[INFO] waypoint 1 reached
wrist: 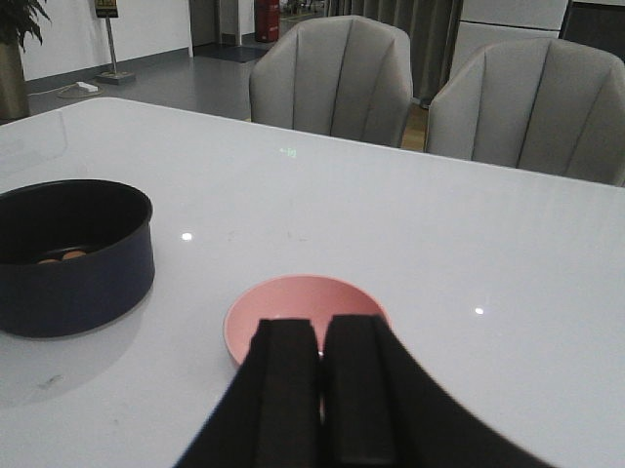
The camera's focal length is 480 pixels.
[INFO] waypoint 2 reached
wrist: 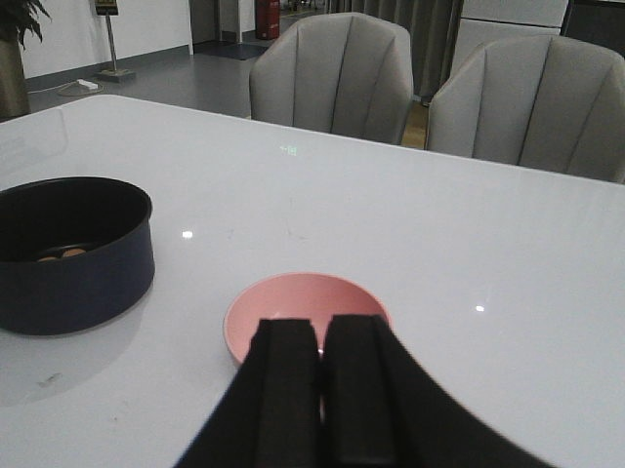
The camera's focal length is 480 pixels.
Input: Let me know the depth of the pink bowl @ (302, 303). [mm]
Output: Looking through the camera, the pink bowl @ (302, 303) is about 434 millimeters away.
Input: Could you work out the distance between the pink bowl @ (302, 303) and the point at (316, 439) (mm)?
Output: The straight-line distance between the pink bowl @ (302, 303) and the point at (316, 439) is 364 millimeters.
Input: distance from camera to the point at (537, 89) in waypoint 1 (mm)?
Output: The range from the camera to the point at (537, 89) in waypoint 1 is 1181 millimeters.
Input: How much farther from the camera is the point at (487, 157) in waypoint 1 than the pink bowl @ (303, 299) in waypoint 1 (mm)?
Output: The front-to-back separation from the pink bowl @ (303, 299) in waypoint 1 back to the point at (487, 157) in waypoint 1 is 796 millimeters.
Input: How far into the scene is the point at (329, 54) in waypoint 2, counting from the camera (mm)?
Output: The camera sees the point at (329, 54) in waypoint 2 at a depth of 1357 millimeters.
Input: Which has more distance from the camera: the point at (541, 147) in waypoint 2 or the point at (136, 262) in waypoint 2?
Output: Of the point at (136, 262) in waypoint 2 and the point at (541, 147) in waypoint 2, the one with the larger depth is the point at (541, 147) in waypoint 2.
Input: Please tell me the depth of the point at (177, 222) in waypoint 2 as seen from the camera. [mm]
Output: Looking through the camera, the point at (177, 222) in waypoint 2 is about 626 millimeters away.
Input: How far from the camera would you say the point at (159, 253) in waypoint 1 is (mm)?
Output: Along the camera's viewing axis, the point at (159, 253) in waypoint 1 is 566 millimeters out.
